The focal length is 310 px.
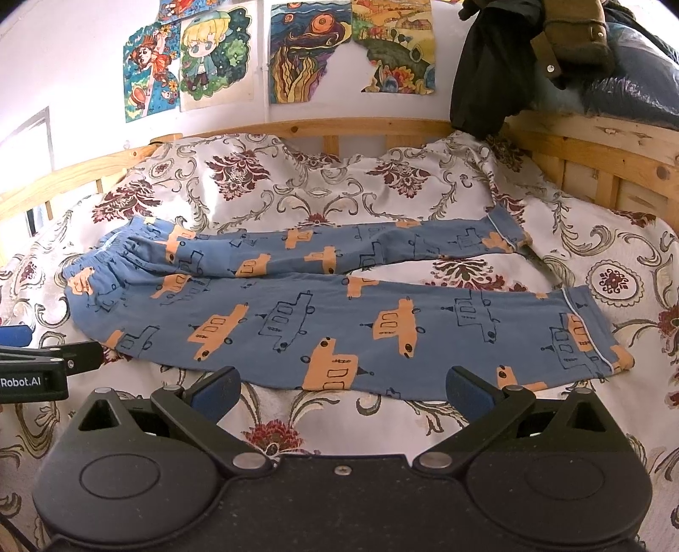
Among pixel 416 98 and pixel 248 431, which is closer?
pixel 248 431

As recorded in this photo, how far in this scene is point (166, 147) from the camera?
26.95 inches

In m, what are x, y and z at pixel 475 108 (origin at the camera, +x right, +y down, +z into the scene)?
(0.300, -0.420, 0.592)

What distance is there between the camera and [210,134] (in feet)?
2.789

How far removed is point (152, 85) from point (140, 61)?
0.130m

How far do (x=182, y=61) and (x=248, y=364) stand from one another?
108.2 cm

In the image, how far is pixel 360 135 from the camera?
2.853ft

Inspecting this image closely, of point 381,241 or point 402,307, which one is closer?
point 402,307

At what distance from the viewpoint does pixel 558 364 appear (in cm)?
22.3

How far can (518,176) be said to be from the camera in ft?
2.035

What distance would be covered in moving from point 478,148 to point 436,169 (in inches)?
4.61

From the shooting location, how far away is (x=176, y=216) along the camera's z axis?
52.5cm

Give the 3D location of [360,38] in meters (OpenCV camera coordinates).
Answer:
(0.054, -0.798, 0.757)

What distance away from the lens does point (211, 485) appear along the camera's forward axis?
1.78 inches

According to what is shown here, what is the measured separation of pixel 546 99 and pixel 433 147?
1.091 feet

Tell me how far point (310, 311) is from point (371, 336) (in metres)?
0.079

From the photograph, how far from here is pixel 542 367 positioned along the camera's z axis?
0.224 m

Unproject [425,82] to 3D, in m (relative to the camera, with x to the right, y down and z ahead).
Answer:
(0.263, -0.672, 0.830)

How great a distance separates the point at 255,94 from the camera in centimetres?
83.9

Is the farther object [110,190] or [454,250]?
[110,190]

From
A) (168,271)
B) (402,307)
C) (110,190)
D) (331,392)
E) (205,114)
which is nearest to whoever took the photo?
(331,392)

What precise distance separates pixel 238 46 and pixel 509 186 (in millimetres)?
909

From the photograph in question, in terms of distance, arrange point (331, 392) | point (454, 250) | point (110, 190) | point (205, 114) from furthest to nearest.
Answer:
point (205, 114) > point (110, 190) > point (454, 250) > point (331, 392)
